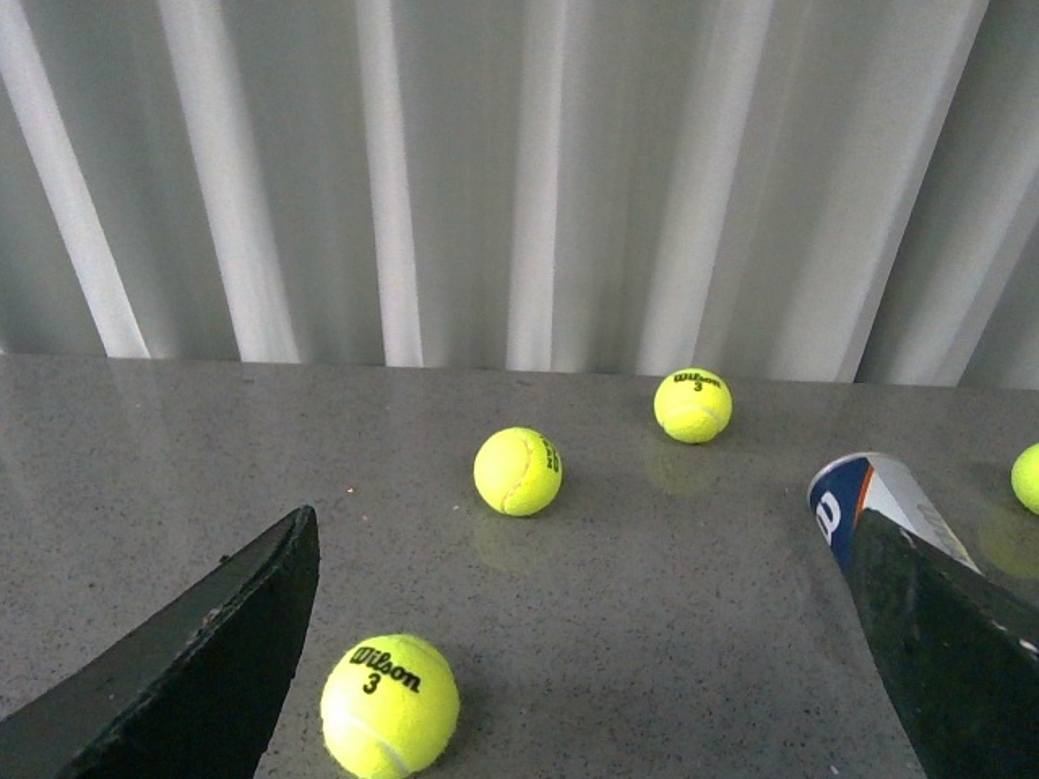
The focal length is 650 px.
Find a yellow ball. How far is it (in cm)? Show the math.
Position in the image: (392, 705)
Endpoints: (320, 706), (458, 706)
Size in the image = 458 - 320 = 138 px
Real size ≈ 6.7 cm
Depth = focal length * real size / size in the image = 650 * 6.7 / 138 = 31.6 cm
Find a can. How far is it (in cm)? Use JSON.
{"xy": [856, 482], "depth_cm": 41.9}
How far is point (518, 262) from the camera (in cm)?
65.2
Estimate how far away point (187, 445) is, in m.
0.562
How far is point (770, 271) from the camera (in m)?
0.668
